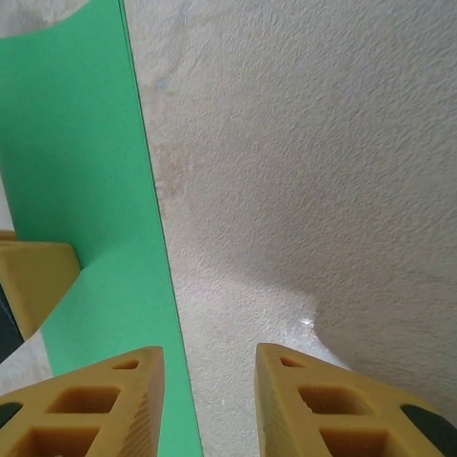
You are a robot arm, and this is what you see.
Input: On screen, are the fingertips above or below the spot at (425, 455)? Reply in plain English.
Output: In the photo, the fingertips are above the spot at (425, 455).
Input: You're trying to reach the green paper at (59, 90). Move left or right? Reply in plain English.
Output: I'd say left.
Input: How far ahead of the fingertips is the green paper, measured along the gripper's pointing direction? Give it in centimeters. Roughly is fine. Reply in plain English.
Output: 9 cm ahead.
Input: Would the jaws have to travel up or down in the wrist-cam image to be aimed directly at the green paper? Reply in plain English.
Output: Up in the wrist-cam view.
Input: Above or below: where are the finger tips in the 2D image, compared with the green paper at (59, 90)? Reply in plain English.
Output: The finger tips appear below the green paper at (59, 90) in the 2D image.
